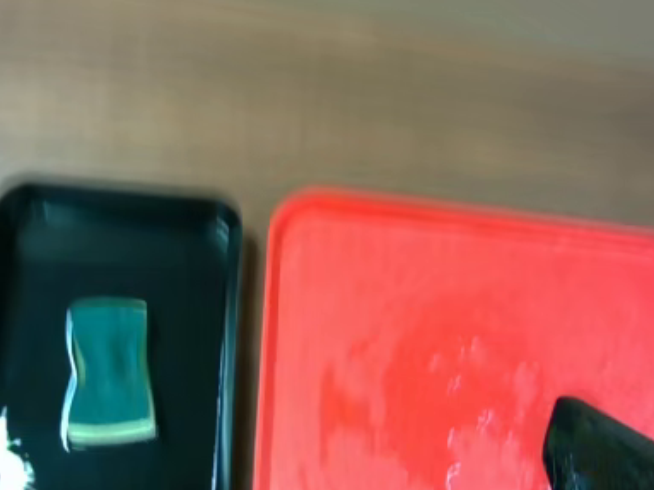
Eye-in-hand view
Quick one: the sponge narrower than 9 centimeters?
Answer: Yes.
Tell me whether the sponge needs to go down or up in the image to reach the tray at (82,243).
Answer: up
